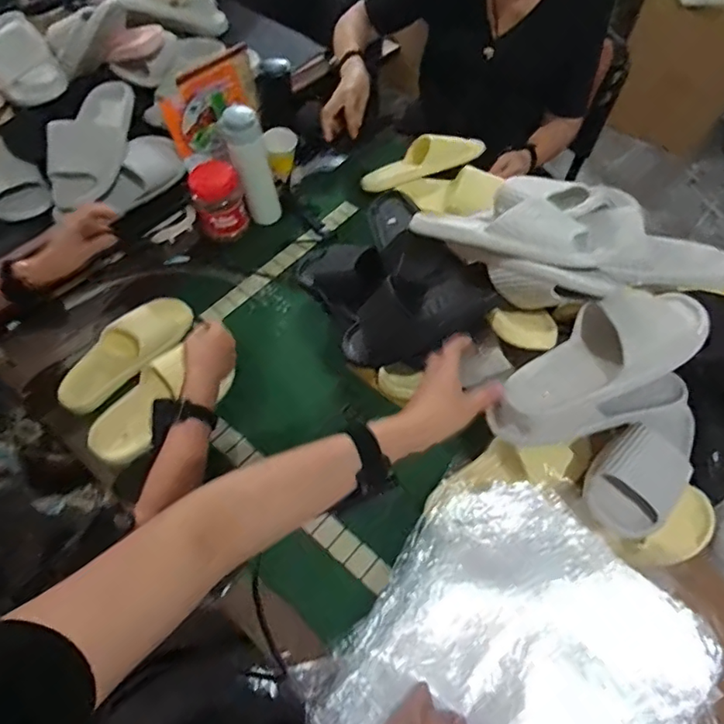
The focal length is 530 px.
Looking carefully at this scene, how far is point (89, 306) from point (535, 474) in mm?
800

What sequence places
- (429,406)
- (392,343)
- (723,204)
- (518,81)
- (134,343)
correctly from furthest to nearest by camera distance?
(723,204)
(518,81)
(134,343)
(392,343)
(429,406)

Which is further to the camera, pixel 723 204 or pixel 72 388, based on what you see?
pixel 723 204

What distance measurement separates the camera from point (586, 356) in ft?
2.114

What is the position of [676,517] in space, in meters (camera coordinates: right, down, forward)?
(0.411, 0.203, 0.695)

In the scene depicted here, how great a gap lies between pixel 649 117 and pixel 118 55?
6.420ft

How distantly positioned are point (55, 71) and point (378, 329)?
72.5cm

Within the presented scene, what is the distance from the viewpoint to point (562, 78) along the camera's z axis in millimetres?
1175

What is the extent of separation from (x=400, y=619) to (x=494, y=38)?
44.93 inches

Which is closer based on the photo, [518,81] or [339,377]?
[339,377]

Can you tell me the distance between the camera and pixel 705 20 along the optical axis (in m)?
1.794

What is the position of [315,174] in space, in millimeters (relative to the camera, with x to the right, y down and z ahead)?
(-98, -399, 1130)

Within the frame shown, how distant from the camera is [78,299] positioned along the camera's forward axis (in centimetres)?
95.0

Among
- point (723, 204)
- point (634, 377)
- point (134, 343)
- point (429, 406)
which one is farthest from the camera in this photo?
point (723, 204)

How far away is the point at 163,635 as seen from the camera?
0.348m

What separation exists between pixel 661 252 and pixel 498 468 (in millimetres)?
371

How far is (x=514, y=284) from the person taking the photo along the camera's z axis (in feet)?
2.153

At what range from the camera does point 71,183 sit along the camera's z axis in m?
0.900

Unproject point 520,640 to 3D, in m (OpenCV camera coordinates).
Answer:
(0.186, 0.327, 0.624)

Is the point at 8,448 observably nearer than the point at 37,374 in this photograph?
Yes

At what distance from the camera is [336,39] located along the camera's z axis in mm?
1177

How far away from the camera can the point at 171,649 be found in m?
0.694

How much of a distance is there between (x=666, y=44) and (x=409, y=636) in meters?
2.184
